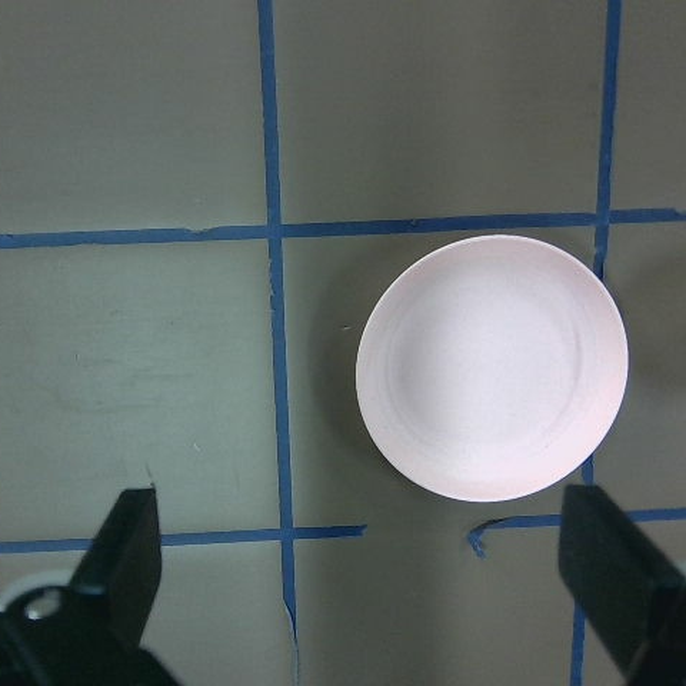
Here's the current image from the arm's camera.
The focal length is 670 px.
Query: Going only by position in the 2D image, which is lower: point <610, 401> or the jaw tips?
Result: In the 2D image, the jaw tips appear lower than point <610, 401>.
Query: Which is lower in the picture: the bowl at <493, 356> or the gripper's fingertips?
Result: In the picture, the gripper's fingertips appear lower than the bowl at <493, 356>.
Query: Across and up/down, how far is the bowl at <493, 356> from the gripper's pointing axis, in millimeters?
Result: It's 118 mm right and 44 mm down in the gripper's frame.
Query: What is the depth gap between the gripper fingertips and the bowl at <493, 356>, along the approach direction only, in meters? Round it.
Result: The bowl at <493, 356>: 0.34 m.
